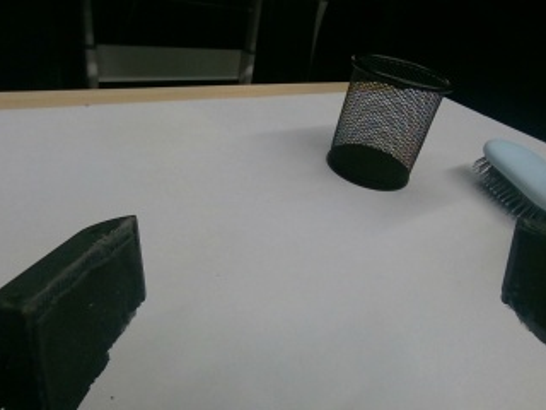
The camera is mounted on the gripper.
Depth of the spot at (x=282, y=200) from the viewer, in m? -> approximately 0.295 m
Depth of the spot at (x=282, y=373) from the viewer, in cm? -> approximately 17.6 cm
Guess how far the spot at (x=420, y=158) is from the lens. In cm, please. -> approximately 41.6 cm
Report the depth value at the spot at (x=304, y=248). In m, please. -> approximately 0.252 m
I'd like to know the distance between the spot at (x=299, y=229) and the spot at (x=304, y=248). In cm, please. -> approximately 2.0 cm
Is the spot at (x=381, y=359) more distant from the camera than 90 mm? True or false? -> true
